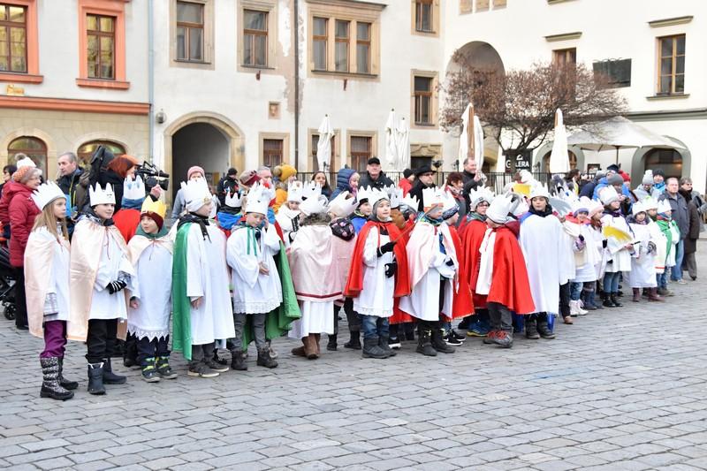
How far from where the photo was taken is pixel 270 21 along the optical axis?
30.3 meters

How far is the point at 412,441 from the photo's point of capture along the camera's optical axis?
20.4 feet

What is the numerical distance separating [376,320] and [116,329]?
2.76 meters

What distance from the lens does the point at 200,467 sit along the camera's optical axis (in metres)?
5.58

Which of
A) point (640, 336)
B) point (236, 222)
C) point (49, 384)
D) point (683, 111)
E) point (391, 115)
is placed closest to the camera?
point (49, 384)

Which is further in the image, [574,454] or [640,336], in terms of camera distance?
[640,336]

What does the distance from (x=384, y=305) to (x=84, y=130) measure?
65.0 ft

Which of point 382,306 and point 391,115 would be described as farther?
point 391,115

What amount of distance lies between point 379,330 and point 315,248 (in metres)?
1.09

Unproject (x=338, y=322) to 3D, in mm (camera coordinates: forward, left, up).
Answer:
(10953, 187, -1046)

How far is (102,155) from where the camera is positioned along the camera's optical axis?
30.0 feet

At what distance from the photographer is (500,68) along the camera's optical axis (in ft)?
115

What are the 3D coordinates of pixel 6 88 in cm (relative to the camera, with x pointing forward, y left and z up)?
(2522, 964, 408)

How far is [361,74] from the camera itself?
32.3 meters

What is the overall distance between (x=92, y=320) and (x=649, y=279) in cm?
902

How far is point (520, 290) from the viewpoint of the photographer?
9828 mm

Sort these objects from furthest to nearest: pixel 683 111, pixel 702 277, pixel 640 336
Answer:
pixel 683 111 → pixel 702 277 → pixel 640 336

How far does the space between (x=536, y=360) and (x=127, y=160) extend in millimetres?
4599

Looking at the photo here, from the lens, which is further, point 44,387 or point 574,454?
point 44,387

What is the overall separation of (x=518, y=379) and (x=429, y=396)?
3.63 ft

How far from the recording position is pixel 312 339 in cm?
910

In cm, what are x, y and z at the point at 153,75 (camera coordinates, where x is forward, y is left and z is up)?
(2772, 612, 489)

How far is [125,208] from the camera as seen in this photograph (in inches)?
345
